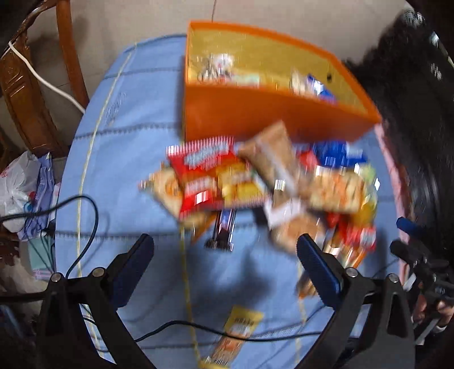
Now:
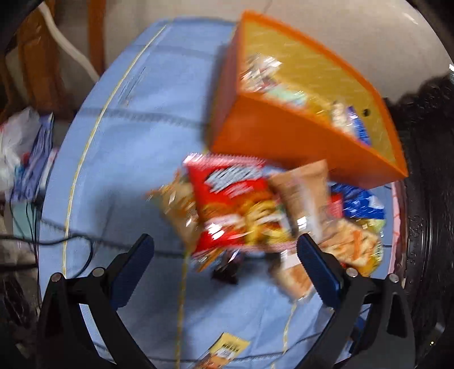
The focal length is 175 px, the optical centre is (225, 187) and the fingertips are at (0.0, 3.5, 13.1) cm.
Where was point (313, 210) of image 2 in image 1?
[282, 164]
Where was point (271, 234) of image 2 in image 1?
[246, 191]
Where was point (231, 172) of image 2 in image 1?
[203, 151]
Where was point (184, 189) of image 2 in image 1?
[168, 173]
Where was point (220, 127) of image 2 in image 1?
[185, 118]
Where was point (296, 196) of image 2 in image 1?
[263, 156]
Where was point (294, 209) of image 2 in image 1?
[263, 167]
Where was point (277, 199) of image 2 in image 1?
[247, 163]
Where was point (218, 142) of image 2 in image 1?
[188, 131]
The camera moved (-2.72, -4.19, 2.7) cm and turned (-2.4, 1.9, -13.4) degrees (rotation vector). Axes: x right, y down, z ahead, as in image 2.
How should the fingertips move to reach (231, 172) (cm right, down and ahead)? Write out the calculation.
In image 1: (203, 151)
Lens distortion: small
Without the rotation = (203, 151) rotated by (2.4, -1.9, 13.4) degrees = (207, 138)
Shift in y = 138 - 172 = -34 px
Pixels from centre = 138 - 187 = -49 px
Depth = (focal length * move down - pixels from centre * move ahead) / shift = (175 * (-4.19) - (-49) * 2.7) / (-34) = (-733.25 - (-132.3)) / (-34) = -600.95 / (-34) = 17.7 cm
Right of the camera = (x - centre x) * depth / focal length = (231 - 225) * 17.7 / 175 = 0.6 cm
Down from the camera = (y - centre y) * depth / focal length = (172 - 187) * 17.7 / 175 = -1.5 cm
Offset = (right, down, depth) - fingertips = (0.6, -1.5, 17.7) - (0.0, 3.5, 13.1) = (0.6, -5.0, 4.6) cm
Would closing now pinch that exact spot? no
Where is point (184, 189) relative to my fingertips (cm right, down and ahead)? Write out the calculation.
In image 1: (168, 173)
Lens distortion: small
Without the rotation = (168, 173) rotated by (2.4, -1.9, 13.4) degrees = (167, 152)
Shift in y = 152 - 189 = -37 px
Pixels from centre = 152 - 187 = -35 px
Depth = (focal length * move down - pixels from centre * move ahead) / shift = (175 * (-4.19) - (-35) * 2.7) / (-37) = (-733.25 - (-94.5)) / (-37) = -638.75 / (-37) = 17.3 cm
Right of the camera = (x - centre x) * depth / focal length = (184 - 225) * 17.3 / 175 = -4.1 cm
Down from the camera = (y - centre y) * depth / focal length = (189 - 187) * 17.3 / 175 = 0.2 cm
Offset = (right, down, depth) - fingertips = (-4.1, 0.2, 17.3) - (0.0, 3.5, 13.1) = (-4.1, -3.3, 4.2) cm
Would closing now pinch that exact spot? no
